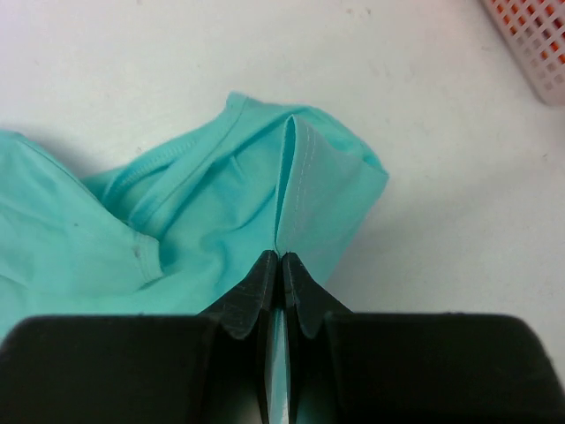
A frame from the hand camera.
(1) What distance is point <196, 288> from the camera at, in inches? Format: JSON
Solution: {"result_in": 10.3}
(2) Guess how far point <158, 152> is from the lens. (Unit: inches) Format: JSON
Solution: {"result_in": 10.6}
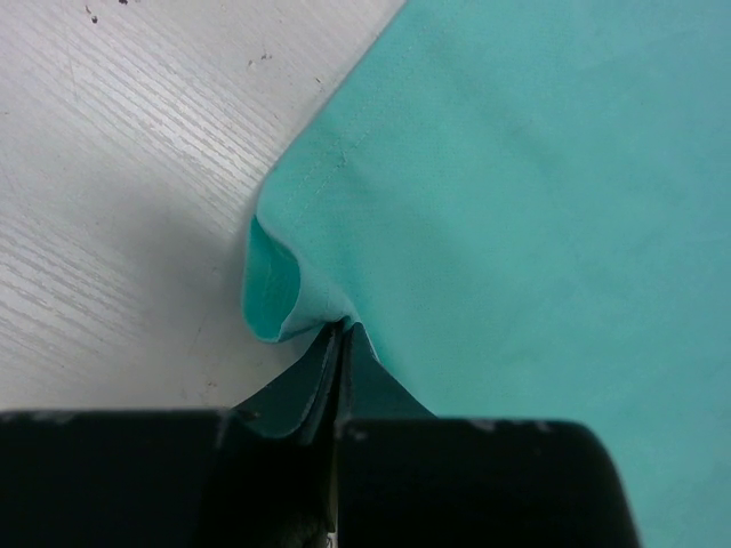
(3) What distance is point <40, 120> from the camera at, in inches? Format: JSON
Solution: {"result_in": 4.9}
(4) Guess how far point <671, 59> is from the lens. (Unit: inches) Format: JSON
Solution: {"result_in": 8.7}
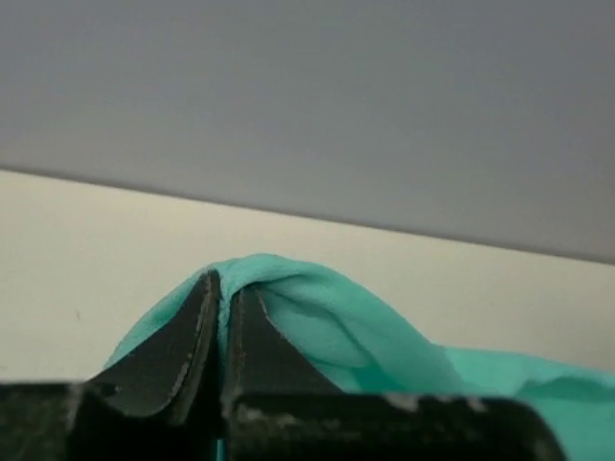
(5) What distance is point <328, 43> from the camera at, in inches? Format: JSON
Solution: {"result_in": 19.6}
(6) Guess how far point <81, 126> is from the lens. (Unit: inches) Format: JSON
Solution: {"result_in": 23.2}
